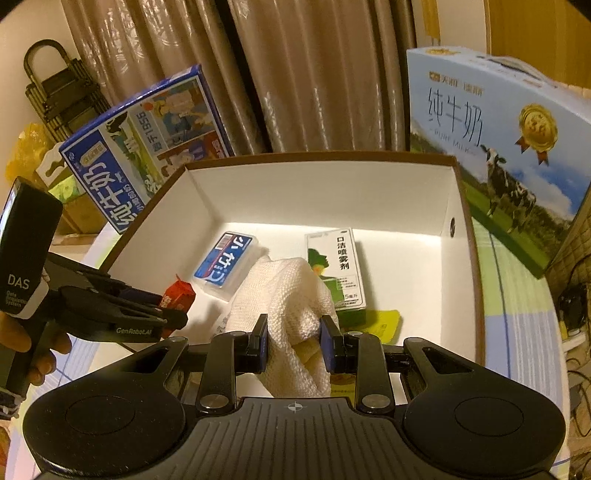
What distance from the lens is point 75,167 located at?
0.35 meters

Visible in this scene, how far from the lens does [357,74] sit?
3.374ft

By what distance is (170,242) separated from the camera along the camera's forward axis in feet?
1.13

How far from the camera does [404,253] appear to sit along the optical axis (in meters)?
0.32

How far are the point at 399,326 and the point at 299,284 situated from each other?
0.17m

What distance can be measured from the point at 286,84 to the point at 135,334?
1335mm

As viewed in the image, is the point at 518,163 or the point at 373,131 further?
the point at 373,131

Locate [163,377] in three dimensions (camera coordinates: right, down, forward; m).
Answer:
(-0.035, 0.033, 0.064)

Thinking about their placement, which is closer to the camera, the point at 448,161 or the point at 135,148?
the point at 448,161

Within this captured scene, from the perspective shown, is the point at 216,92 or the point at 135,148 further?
the point at 216,92

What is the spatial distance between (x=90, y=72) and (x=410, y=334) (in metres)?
2.21

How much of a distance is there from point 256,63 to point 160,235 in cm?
114.2

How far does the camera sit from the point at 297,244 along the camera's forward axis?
1.190ft

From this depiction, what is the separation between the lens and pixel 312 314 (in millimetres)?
133

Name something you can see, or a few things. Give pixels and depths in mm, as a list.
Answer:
- white cloth [284,295]: 128 mm
- pure-milk carton [495,147]: 231 mm

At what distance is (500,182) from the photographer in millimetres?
247

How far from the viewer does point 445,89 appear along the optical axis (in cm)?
25.4

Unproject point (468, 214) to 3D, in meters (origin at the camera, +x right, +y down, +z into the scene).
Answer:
(0.139, -0.033, 0.188)
